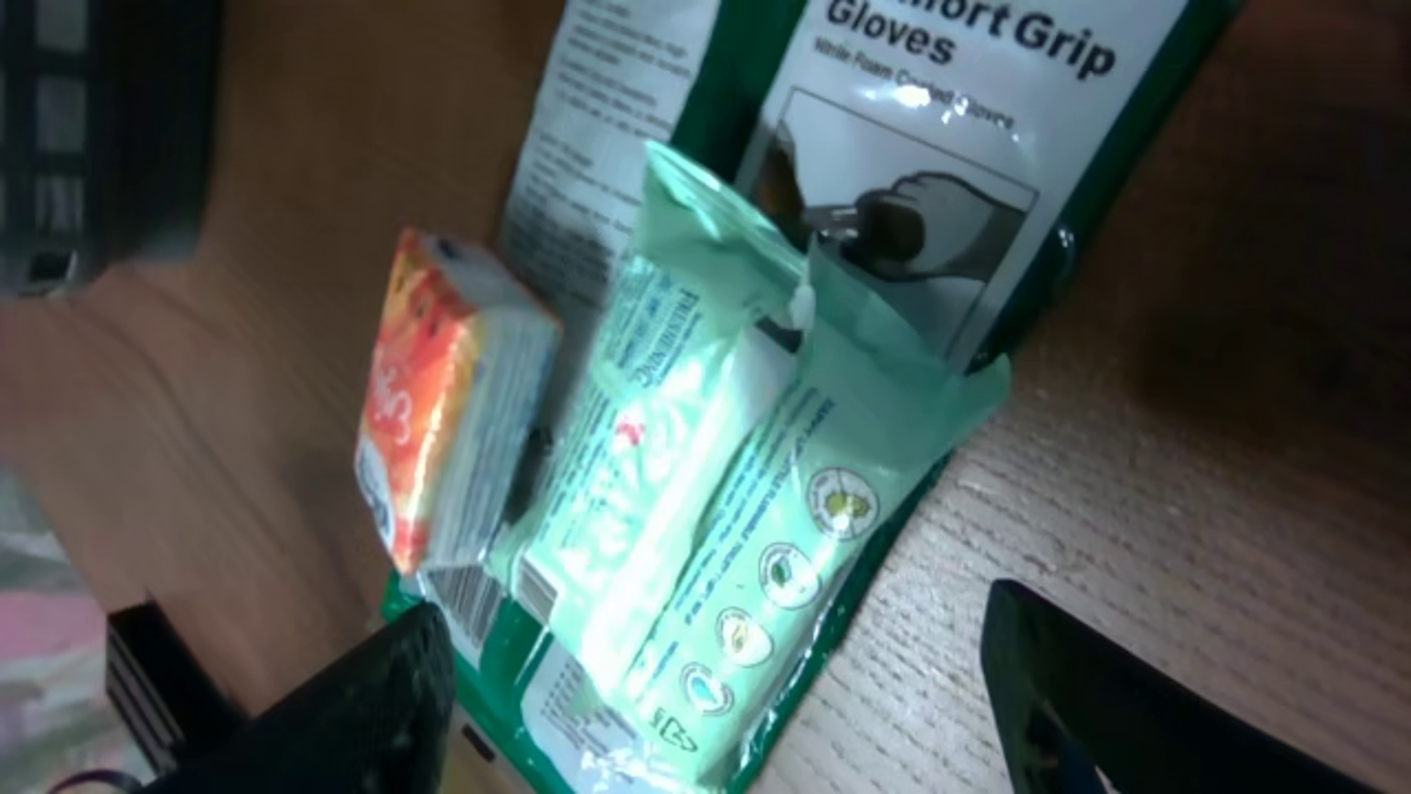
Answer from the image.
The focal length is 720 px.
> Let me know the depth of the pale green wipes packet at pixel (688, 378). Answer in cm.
13.0 centimeters
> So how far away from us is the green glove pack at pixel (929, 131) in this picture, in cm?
12.7 centimeters
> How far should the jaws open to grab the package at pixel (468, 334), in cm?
4.2 centimeters
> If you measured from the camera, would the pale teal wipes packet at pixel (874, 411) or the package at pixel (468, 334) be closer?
The pale teal wipes packet
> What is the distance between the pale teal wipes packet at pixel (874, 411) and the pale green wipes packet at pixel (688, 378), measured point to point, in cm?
3.3 centimeters
